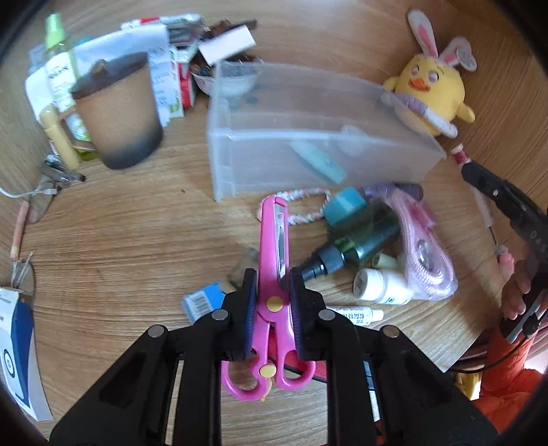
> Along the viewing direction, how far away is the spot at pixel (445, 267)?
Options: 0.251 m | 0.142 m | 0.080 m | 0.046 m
0.142 m
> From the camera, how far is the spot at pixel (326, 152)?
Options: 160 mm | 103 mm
160 mm
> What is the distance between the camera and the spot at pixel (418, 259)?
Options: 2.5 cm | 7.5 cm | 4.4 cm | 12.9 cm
12.9 cm
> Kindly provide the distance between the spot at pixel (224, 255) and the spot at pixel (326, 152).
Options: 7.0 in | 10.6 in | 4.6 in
4.6 in
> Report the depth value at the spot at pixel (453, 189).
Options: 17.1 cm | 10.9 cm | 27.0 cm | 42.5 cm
27.0 cm
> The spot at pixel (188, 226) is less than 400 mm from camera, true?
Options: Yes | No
Yes
